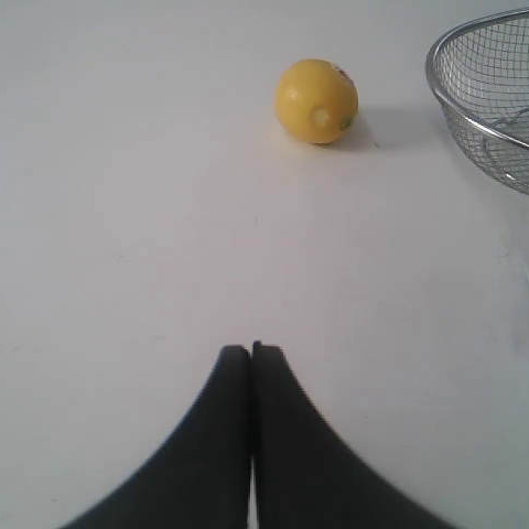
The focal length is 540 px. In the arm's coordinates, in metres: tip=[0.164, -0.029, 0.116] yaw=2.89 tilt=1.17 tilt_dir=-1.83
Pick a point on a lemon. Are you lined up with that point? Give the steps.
Lemon: at (316, 99)
Spot straight below the gripper: below the image
Error right in the image ≈ 0.048 m
Error up in the image ≈ 0.262 m
Image right, in the arm's axes = (cos(yaw), sin(yaw)) = (cos(2.89), sin(2.89)) = (-0.969, 0.249)
Image up, in the arm's axes = (-sin(yaw), cos(yaw)) = (-0.249, -0.969)
Move = error right * image right + error up * image up = 0.048 * (-0.969, 0.249) + 0.262 * (-0.249, -0.969) = (-0.112, -0.242) m
Target = tip + move = (0.164, -0.029) + (-0.112, -0.242) = (0.052, -0.271) m
Length of the move = sqrt((-0.112)^2 + (-0.242)^2) = 0.267 m
Lined up (within 0.02 m)? 0.267 >= 0.02, so no
